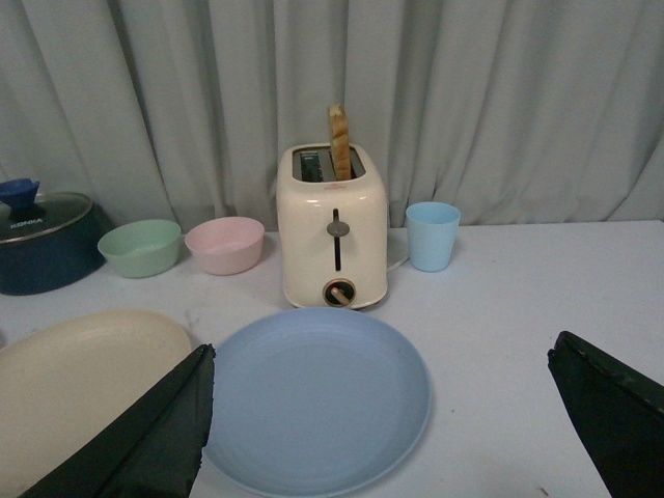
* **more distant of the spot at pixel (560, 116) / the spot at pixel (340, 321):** the spot at pixel (560, 116)
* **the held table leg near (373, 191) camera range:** not in the image
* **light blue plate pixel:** (315, 399)
